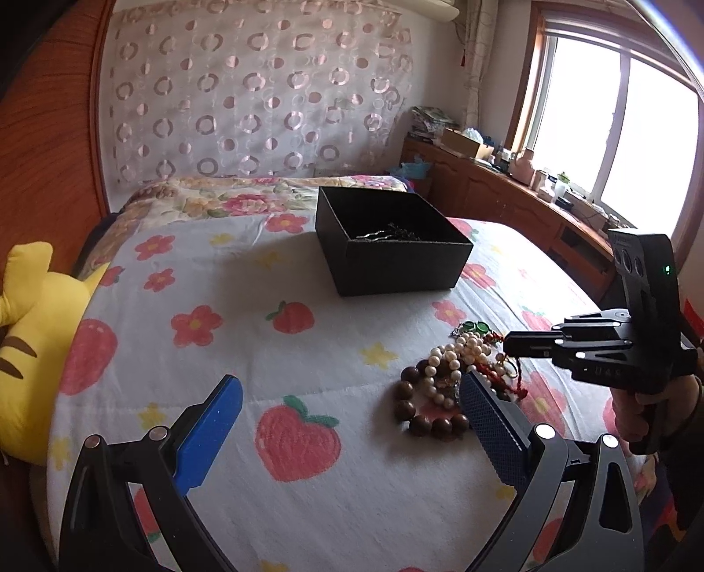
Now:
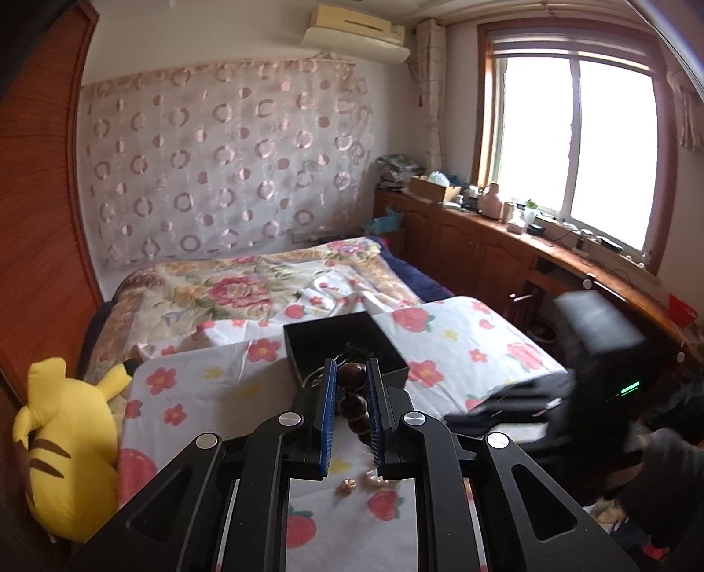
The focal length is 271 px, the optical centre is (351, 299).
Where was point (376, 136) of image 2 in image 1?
[414, 85]
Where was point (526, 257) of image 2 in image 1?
[554, 224]
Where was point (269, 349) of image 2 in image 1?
[294, 222]
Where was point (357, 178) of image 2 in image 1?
[389, 123]
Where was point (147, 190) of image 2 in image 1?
[169, 111]
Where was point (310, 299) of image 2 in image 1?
hidden
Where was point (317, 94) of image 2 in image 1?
[358, 35]
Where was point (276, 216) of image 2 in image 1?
[300, 148]
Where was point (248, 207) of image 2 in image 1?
[273, 136]
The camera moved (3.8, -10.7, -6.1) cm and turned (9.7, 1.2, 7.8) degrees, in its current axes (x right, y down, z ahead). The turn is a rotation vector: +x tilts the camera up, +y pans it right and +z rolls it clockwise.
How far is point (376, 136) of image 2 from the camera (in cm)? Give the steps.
Match in image 1: (414, 85)
Lens distortion: too large to triangulate
Depth ~ 202.0 cm
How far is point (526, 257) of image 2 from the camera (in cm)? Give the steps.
Match in image 1: (554, 224)
Lens distortion: too large to triangulate
Depth ~ 121.1 cm
